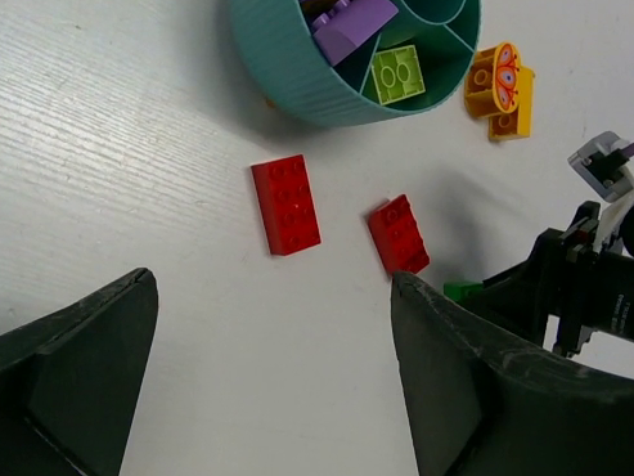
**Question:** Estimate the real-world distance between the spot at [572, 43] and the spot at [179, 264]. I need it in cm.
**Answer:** 50.9cm

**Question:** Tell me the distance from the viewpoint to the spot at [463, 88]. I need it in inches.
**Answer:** 18.3in

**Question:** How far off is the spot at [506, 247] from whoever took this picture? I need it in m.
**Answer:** 0.507m

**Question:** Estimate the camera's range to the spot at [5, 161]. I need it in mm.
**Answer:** 257mm

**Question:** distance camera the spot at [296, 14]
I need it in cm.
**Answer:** 25.0cm

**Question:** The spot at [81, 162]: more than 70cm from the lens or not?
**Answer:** No

